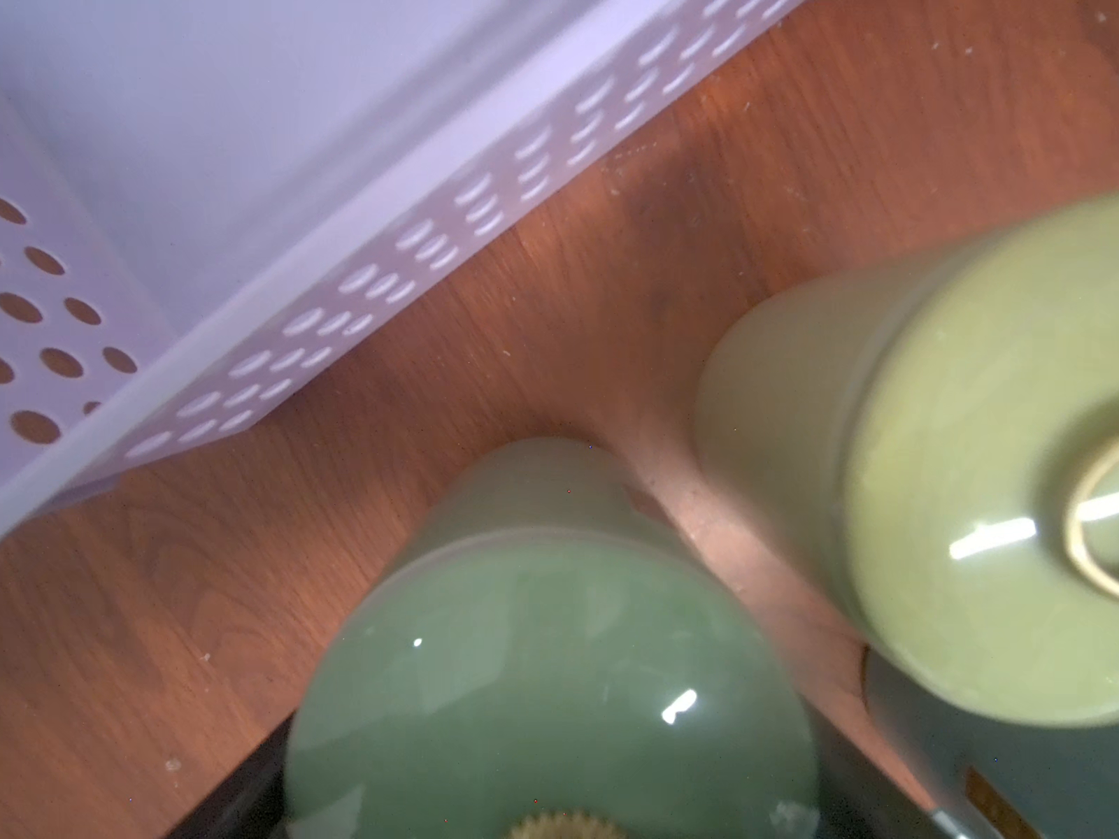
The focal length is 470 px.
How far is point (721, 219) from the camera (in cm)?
14.5
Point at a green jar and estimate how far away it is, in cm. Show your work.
Position in the image: (914, 397)
Endpoints: (964, 242), (964, 708)
Size in the image = 708 - 242 = 466 px
True size: about 6.9 cm
Depth = focal length * true size / size in the image = 470 * 6.9 / 466 = 7.0 cm
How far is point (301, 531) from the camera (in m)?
0.162
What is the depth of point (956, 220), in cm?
14.4
